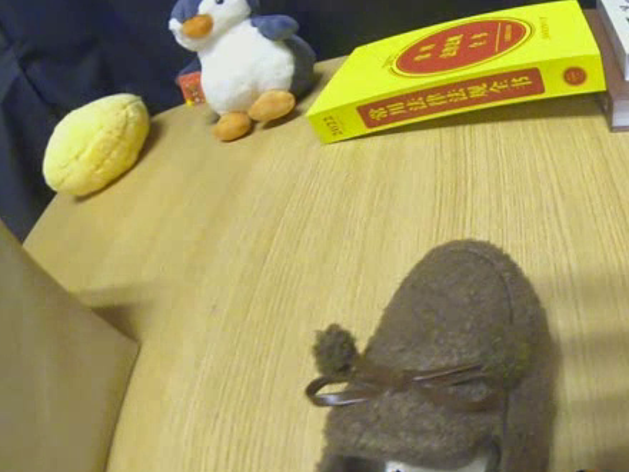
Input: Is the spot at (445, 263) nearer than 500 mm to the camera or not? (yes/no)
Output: Yes
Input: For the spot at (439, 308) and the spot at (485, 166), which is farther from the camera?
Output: The spot at (485, 166)
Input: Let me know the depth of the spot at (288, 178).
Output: Roughly 443 mm
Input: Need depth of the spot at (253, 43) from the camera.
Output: Roughly 507 mm
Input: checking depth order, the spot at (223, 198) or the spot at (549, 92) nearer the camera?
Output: The spot at (549, 92)
